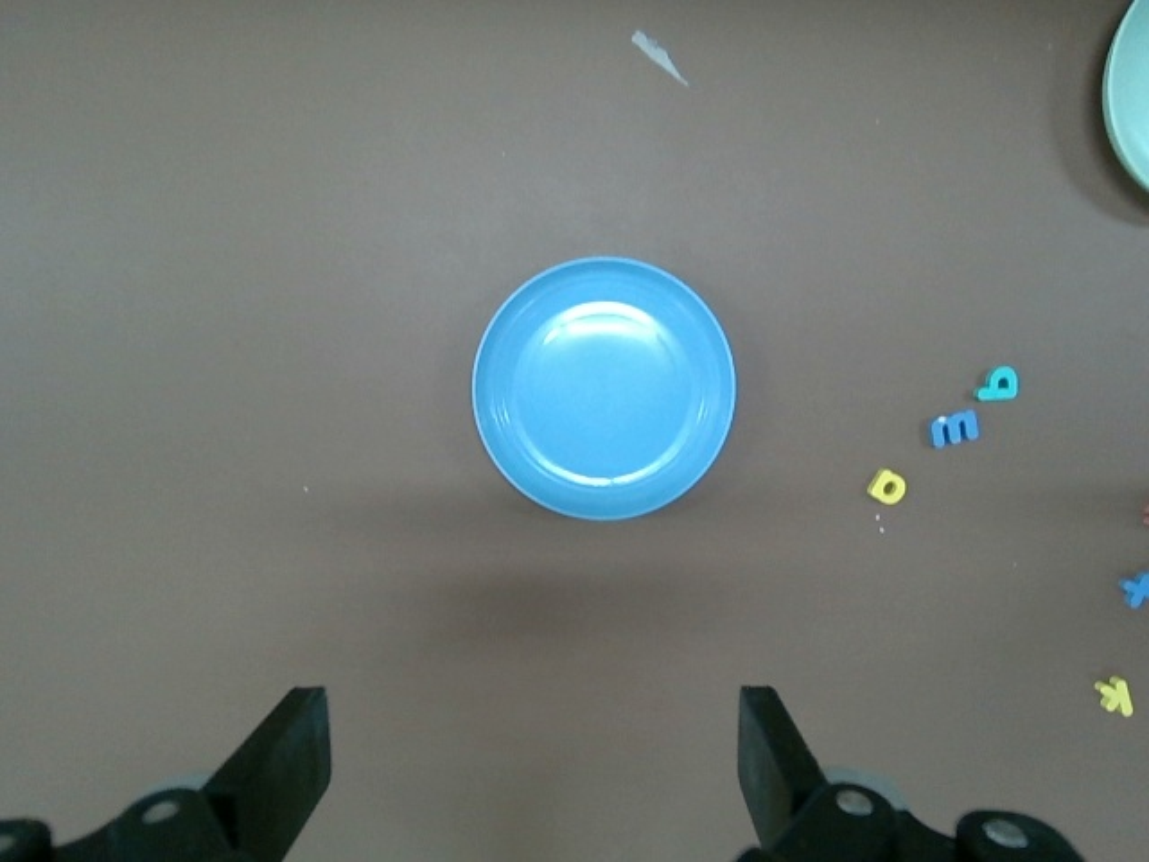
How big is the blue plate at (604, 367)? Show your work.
True size ≈ 19.8 cm
Opposite edges: (604, 257), (604, 519)
Size in pixels = 519 - 257 = 262 px
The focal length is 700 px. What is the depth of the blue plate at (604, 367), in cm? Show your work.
Distance = focal length · true size / size in pixels = 700 · 19.8 / 262 = 52.9 cm
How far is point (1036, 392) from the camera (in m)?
0.553
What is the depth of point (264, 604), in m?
0.565
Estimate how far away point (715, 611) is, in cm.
57.2
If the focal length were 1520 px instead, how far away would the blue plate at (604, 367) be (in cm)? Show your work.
Distance = focal length · true size / size in pixels = 1520 · 19.8 / 262 = 114.9 cm
